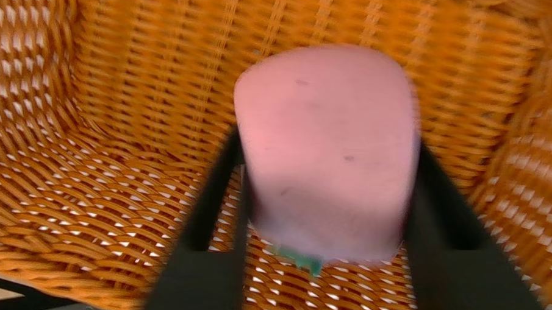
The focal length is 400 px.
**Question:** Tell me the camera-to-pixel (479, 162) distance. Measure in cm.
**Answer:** 22.0cm

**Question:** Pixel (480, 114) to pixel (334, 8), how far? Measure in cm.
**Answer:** 9.8cm

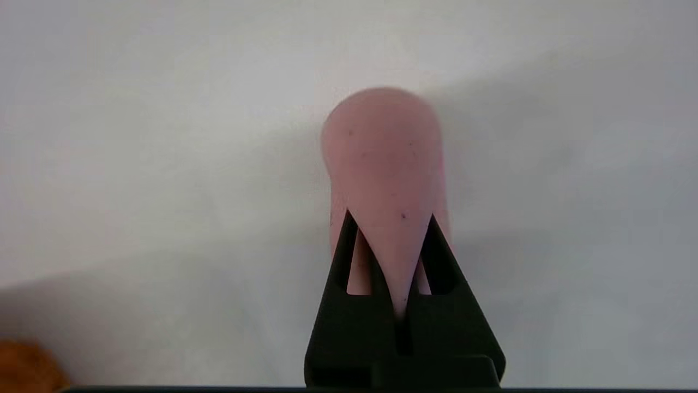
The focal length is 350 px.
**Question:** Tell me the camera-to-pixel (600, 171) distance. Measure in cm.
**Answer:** 17.7cm

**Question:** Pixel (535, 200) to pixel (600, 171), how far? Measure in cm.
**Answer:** 3.5cm

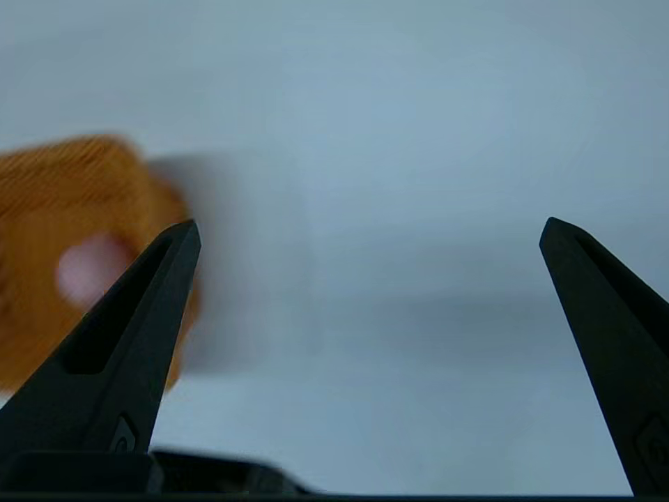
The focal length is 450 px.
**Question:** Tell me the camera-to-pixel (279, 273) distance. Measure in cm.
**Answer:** 40.1cm

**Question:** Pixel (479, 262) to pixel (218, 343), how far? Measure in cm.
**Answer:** 24.9cm

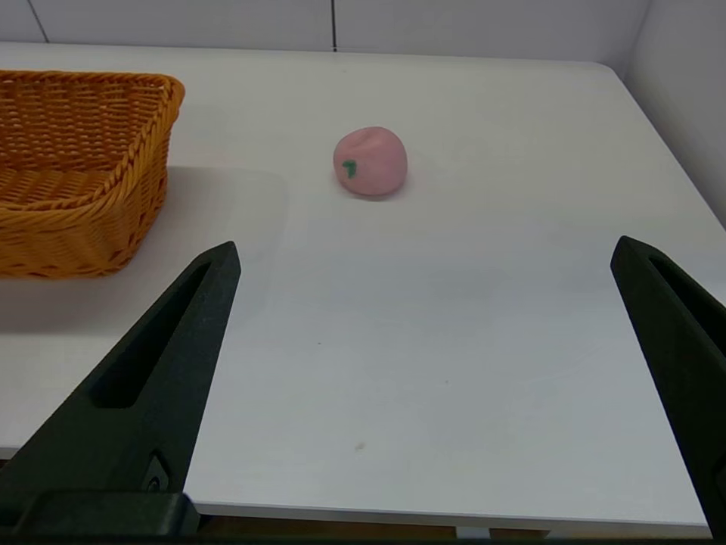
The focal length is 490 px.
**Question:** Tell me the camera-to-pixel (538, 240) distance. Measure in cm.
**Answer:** 38.1cm

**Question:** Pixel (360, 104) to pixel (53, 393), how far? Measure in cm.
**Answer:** 41.6cm

